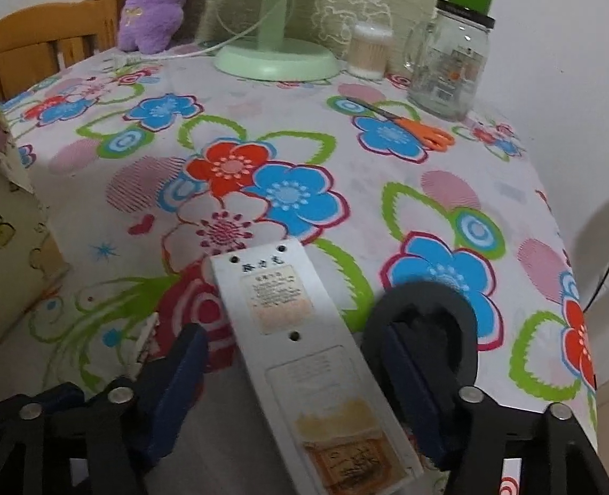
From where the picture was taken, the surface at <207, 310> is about 14.9 cm away.
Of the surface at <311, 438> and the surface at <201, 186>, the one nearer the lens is the surface at <311, 438>.
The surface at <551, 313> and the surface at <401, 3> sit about 45.9 cm from each other.
